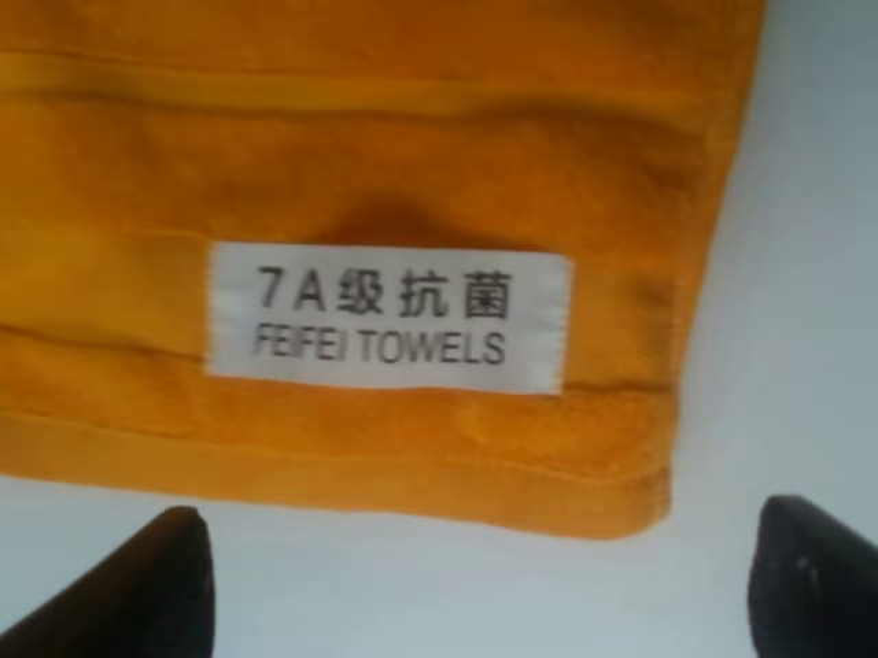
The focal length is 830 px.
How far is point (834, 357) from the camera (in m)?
0.183
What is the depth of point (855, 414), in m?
0.184
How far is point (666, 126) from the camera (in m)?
0.167
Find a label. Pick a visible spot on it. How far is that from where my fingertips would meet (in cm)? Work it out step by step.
Where the fingertips would meet: pixel (470, 537), depth: about 12.4 cm
Label: pixel (387, 317), depth: about 17.6 cm
Ahead = object depth - fingertip depth = 17.6 - 12.4 = 5.2 cm
Right of the fingertips: about -1.6 cm
Down from the fingertips: about -3.4 cm
Distance = sqrt(ahead^2 + right^2 + down^2) = sqrt(5.2^2 + (-1.6)^2 + (-3.4)^2) = 6.4 cm
